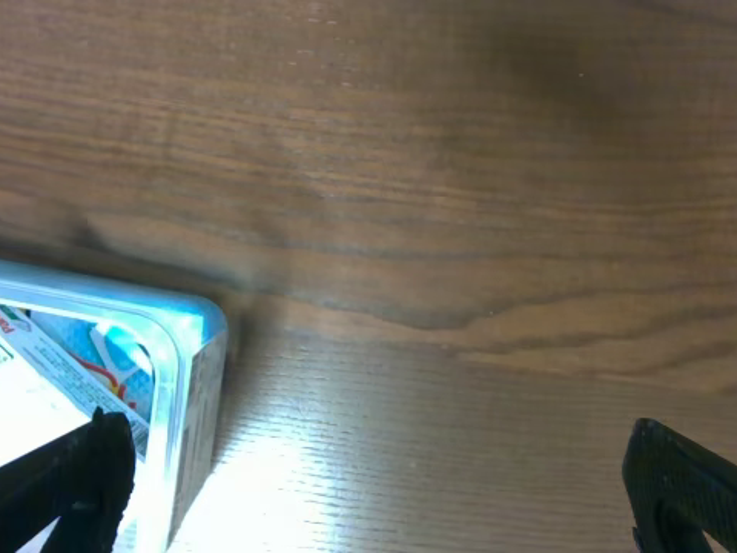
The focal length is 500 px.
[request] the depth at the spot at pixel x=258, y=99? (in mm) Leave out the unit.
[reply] 260
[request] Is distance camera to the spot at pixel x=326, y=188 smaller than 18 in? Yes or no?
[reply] yes
